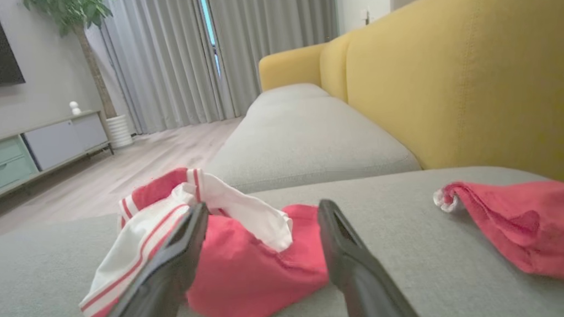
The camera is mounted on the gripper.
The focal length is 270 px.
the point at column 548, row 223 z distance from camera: 0.21 metres
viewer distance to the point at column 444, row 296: 0.22 metres
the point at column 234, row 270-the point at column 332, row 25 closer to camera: The point at column 234, row 270
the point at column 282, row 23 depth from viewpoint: 3.45 metres
